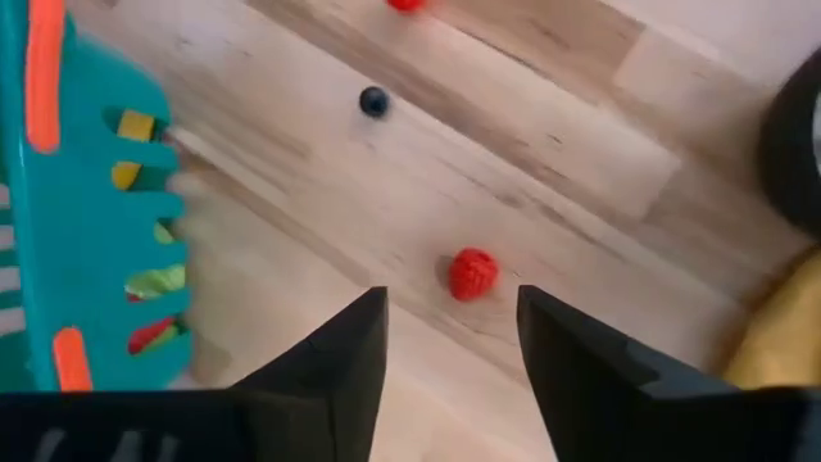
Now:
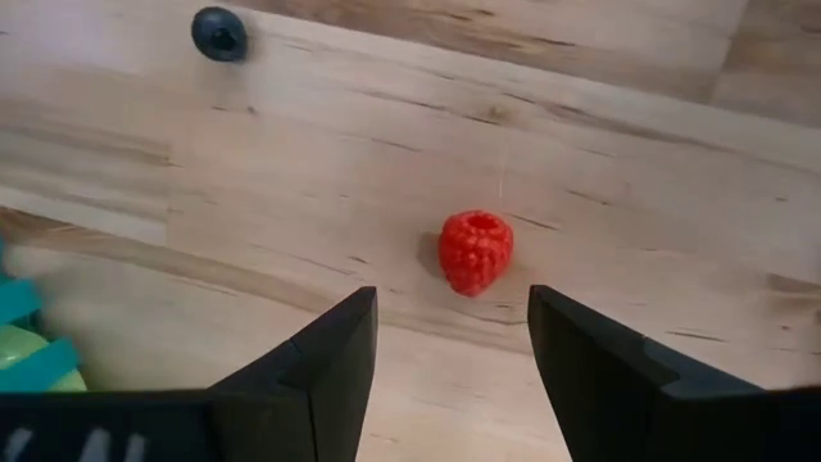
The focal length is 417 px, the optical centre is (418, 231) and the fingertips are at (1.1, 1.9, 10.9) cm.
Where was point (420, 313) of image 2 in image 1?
[426, 308]
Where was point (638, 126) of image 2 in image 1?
[590, 236]
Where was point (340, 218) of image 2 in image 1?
[397, 229]
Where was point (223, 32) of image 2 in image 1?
[377, 101]
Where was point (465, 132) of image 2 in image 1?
[490, 203]
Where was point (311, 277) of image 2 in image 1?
[363, 260]
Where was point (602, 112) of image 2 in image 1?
[572, 220]
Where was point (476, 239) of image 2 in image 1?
[477, 264]
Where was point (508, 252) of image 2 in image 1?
[493, 281]
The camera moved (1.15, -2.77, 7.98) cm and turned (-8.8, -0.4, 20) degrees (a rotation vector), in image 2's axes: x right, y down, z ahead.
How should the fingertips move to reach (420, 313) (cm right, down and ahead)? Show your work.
Same point in image 1: (426, 308)
Lens distortion: small
Corrected for the turn = (426, 308) rotated by (8.8, 0.4, -20) degrees = (443, 237)
Disparity in y = 237 - 313 = -76 px
Pixels from centre = 237 - 231 = 6 px
Depth = (focal length · move down - pixels from centre · move ahead) / disparity = (417 · (-2.77) - 6 · 7.98) / (-76) = (-1155.09 - 47.88) / (-76) = -1202.97 / (-76) = 15.8 cm
Right of the camera = (x - centre x) · depth / focal length = (420 - 418) · 15.8 / 417 = 0.1 cm
Down from the camera = (y - centre y) · depth / focal length = (313 - 231) · 15.8 / 417 = 3.1 cm
From the fingertips = (right, down, depth) - fingertips = (0.1, 3.1, 15.8) - (1.1, 1.9, 10.9) = (-1.0, 1.2, 4.9) cm
Between the fingers? no
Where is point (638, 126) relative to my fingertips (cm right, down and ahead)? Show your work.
Same point in image 1: (590, 236)
Lens distortion: small
Corrected for the turn = (590, 236) rotated by (8.8, 0.4, -20) degrees = (577, 111)
Disparity in x = 577 - 638 = -61 px
Pixels from centre = 577 - 418 = 159 px
Depth = (focal length · move right - pixels from centre · move ahead) / disparity = (417 · 1.15 - 159 · 7.98) / (-61) = (479.55 - 1268.82) / (-61) = -789.27 / (-61) = 12.9 cm
Right of the camera = (x - centre x) · depth / focal length = (638 - 418) · 12.9 / 417 = 6.8 cm
Down from the camera = (y - centre y) · depth / focal length = (126 - 231) · 12.9 / 417 = -3.2 cm
From the fingertips = (right, down, depth) - fingertips = (6.8, -3.2, 12.9) - (1.1, 1.9, 10.9) = (5.7, -5.1, 2.0) cm
Between the fingers? no
